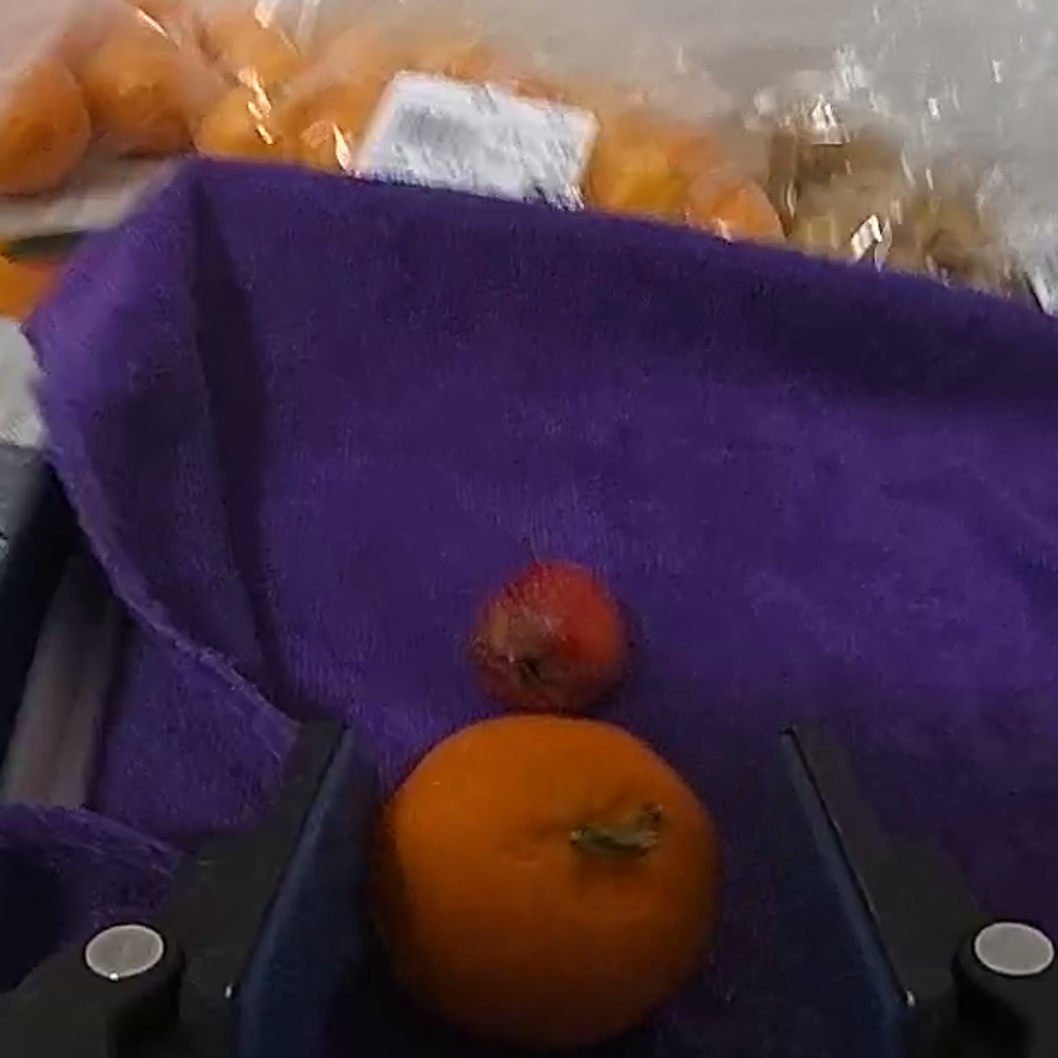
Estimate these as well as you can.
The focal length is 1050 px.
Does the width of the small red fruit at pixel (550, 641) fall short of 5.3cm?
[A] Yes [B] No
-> [A] Yes
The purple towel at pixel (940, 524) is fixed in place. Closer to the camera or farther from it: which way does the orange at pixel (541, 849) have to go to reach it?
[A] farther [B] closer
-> [A] farther
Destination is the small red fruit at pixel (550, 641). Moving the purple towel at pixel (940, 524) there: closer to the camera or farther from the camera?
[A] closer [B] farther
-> [A] closer
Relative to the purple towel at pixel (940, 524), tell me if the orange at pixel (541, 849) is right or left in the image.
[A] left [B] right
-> [A] left
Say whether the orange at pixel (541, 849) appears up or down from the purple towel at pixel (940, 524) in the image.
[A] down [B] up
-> [A] down
